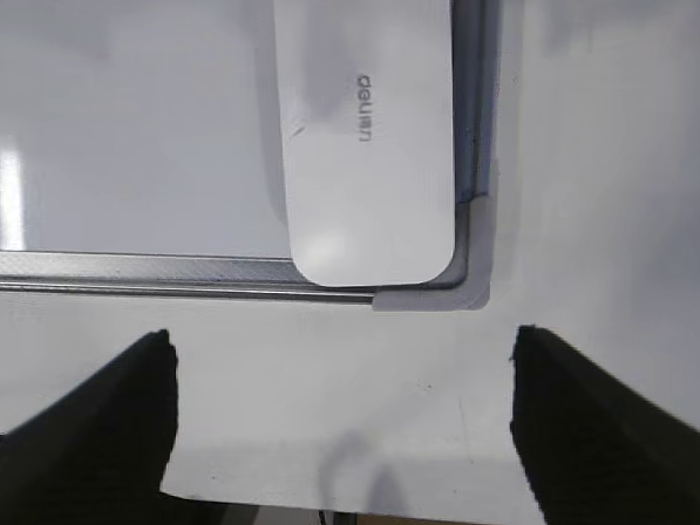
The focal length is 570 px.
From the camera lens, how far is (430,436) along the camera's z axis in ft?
0.898

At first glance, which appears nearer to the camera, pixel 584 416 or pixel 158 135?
pixel 584 416

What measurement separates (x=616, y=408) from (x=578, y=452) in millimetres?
10

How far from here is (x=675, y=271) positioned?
255 millimetres

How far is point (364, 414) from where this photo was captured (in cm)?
27.4

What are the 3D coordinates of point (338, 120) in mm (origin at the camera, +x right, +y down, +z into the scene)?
(-5, -58, 234)

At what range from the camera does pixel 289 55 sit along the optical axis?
0.236 metres

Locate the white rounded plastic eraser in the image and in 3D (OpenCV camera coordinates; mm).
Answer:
[367,125], at (7, -56, 232)

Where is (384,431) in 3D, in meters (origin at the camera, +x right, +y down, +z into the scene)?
(0.016, 0.080, 0.275)

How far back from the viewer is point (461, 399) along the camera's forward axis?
0.885ft

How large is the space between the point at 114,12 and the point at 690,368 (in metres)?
0.298

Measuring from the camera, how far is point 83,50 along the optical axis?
25.1 cm

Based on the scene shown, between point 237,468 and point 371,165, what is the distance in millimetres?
160

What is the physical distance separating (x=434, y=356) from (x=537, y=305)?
52mm

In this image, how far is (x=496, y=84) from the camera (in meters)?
0.243

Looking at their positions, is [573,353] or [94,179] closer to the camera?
[573,353]

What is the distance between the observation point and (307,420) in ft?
0.905
